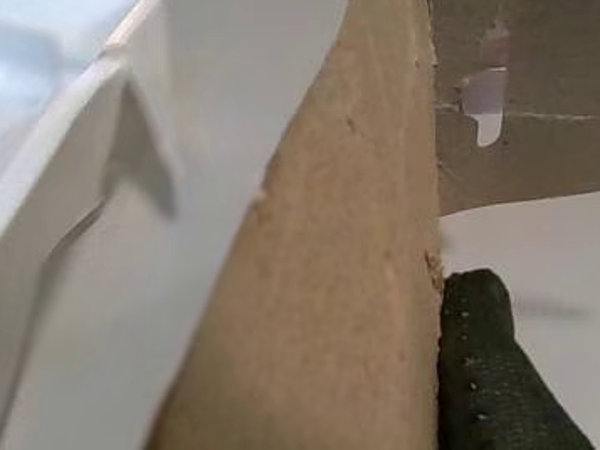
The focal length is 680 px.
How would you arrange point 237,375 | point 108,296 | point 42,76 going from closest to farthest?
point 237,375 → point 108,296 → point 42,76

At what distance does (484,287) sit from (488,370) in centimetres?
2.9

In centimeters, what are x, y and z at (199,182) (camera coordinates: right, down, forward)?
(-2.7, -1.2, 18.9)

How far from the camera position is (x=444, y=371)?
0.07 metres

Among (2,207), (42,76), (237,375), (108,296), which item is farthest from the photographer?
(42,76)

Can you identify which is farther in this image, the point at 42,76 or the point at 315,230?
the point at 42,76

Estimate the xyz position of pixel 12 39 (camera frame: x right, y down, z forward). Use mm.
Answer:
(-78, -50, 195)

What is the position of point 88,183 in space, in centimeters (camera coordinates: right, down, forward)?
(-4.4, -0.8, 14.7)

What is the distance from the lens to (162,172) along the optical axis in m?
0.19

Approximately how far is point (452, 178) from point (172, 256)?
0.220 feet

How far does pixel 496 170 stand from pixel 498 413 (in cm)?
8.0

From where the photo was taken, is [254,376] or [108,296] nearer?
[254,376]

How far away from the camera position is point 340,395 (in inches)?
2.37

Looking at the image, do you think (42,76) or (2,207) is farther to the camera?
(42,76)

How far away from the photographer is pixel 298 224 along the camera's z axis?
61 millimetres

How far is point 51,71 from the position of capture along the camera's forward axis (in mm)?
190

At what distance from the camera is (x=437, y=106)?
126mm

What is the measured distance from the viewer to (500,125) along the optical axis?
0.13 meters

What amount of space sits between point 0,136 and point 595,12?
138 mm

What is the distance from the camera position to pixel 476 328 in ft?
0.25

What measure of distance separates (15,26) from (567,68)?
148 millimetres

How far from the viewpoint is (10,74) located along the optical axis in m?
0.19
